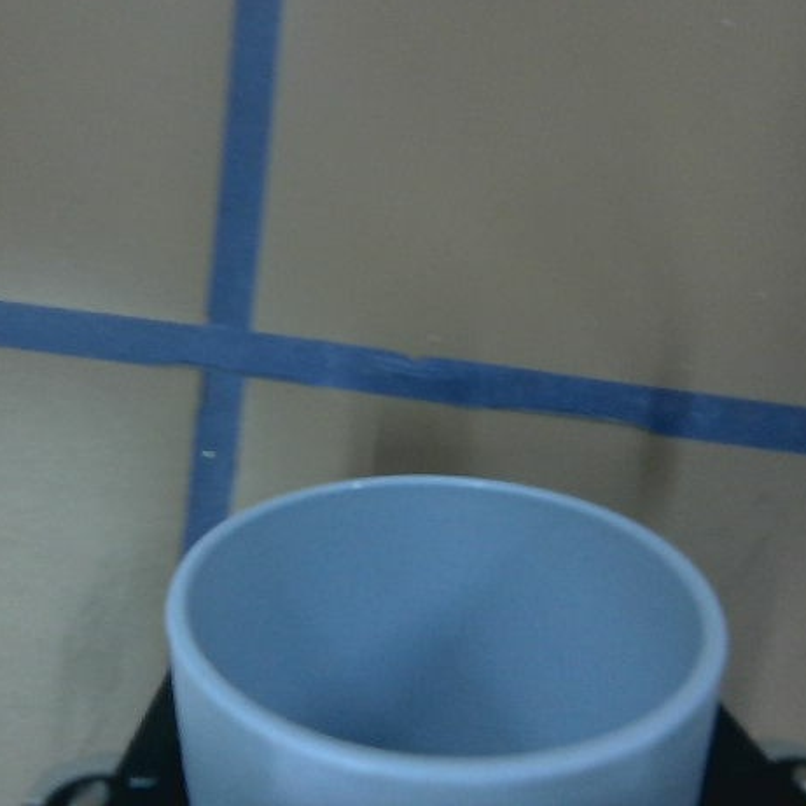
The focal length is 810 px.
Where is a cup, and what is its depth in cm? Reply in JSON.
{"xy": [394, 640], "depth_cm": 15.1}
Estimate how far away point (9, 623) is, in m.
0.18
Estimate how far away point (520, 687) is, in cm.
14.5
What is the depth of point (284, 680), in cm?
14.3
